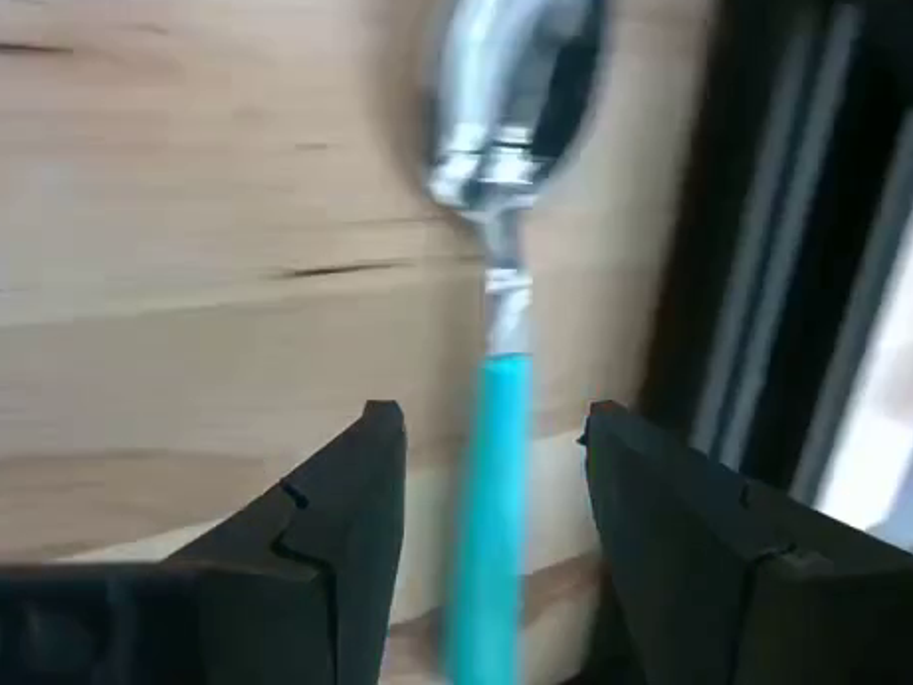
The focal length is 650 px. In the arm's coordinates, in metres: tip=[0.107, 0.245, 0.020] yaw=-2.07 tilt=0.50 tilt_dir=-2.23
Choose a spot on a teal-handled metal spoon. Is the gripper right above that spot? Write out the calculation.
Teal-handled metal spoon: pixel (500, 270)
Where the gripper would land: (427, 358)
Gap right in the image: about 0.015 m
Gap up in the image: about 0.018 m
Image right, in the arm's axes = (cos(yaw), sin(yaw)) = (cos(-2.07), sin(-2.07)) = (-0.479, -0.878)
Image up, in the arm's axes = (-sin(yaw), cos(yaw)) = (0.878, -0.479)
Move = gap right * image right + gap up * image up = 0.015 * (-0.479, -0.878) + 0.018 * (0.878, -0.479) = (0.009, -0.022) m
Goal = tip + move = (0.107, 0.245) + (0.009, -0.022) = (0.116, 0.223) m
Distance to move = sqrt(0.009^2 + (-0.022)^2) = 0.024 m
Lined up (within 0.02 m)? 0.024 >= 0.02, so no
